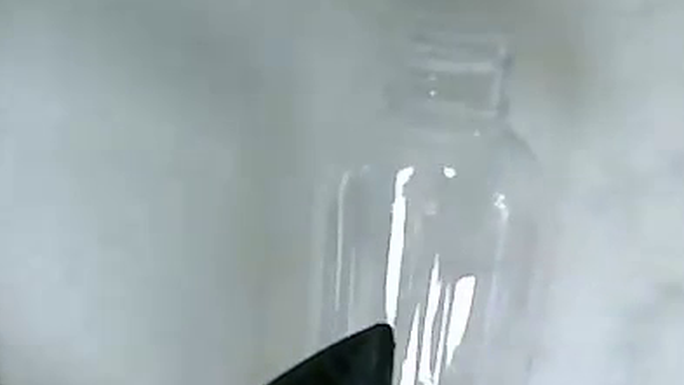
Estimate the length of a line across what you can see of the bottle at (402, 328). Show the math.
Real size ~ 4.6 cm
Edge pixels: (321, 324), (530, 336)
Apparent size = sqrt((530 - 321)**2 + (336 - 324)**2) = 209 px
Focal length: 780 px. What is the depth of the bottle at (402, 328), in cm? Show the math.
Depth = focal length * real size / apparent size = 780 * 4.6 / 209 = 17.2 cm
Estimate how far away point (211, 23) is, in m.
0.141
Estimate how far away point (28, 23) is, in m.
0.141
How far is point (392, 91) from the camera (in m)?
0.146
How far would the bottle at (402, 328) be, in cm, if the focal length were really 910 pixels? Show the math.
Depth = focal length * real size / apparent size = 910 * 4.6 / 209 = 20.0 cm
